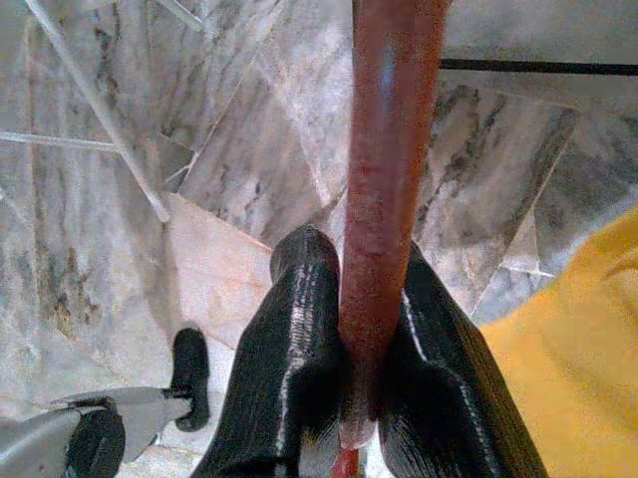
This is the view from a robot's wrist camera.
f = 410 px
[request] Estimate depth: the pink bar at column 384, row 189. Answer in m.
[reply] About 0.055 m
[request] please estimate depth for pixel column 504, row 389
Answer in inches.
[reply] About 2.2 in
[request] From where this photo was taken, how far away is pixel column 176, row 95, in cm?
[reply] About 82.4 cm
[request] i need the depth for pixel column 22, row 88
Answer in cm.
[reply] About 88.4 cm
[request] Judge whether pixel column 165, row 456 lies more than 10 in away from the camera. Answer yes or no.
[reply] Yes
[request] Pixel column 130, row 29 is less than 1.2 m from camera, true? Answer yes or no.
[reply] Yes
